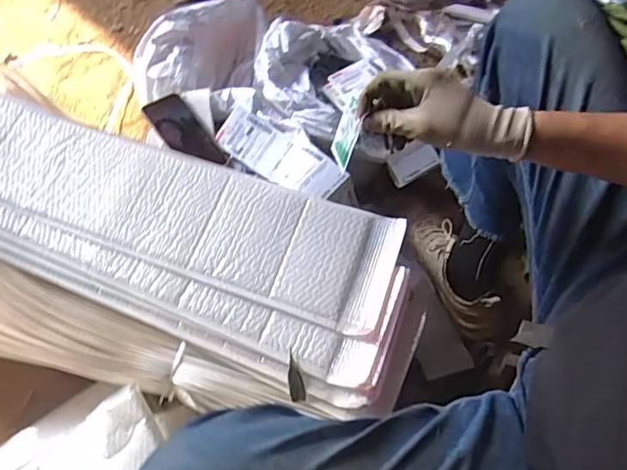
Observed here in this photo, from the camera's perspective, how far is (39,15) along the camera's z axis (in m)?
1.126

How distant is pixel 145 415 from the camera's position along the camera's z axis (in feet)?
1.980

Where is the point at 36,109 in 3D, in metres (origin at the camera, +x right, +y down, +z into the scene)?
(-0.442, -0.200, 0.788)

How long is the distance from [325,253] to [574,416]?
13.95 inches

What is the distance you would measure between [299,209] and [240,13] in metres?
0.495

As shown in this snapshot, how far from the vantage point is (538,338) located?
55.2 centimetres

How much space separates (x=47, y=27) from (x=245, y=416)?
3.514 feet

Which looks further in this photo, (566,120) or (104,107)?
(104,107)

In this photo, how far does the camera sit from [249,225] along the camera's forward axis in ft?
2.378

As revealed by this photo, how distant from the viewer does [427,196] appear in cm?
89.4

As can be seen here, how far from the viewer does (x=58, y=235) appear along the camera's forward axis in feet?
2.343

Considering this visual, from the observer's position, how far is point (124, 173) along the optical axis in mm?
753

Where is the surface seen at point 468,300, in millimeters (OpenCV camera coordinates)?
(239, 102, 820)

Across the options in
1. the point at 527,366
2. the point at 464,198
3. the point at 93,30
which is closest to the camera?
the point at 527,366

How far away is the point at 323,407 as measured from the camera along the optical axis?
2.148 ft

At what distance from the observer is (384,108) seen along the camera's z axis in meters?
0.498

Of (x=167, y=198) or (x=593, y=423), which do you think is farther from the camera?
(x=167, y=198)

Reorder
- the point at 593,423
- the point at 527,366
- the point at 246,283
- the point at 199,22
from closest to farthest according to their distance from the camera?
the point at 593,423 → the point at 527,366 → the point at 246,283 → the point at 199,22

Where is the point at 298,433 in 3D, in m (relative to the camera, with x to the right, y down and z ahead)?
(-0.013, 0.156, 0.403)

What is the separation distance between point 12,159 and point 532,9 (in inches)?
28.72

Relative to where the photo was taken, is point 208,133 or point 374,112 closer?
point 374,112

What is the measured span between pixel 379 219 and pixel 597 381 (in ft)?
1.130

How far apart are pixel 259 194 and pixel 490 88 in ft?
1.091
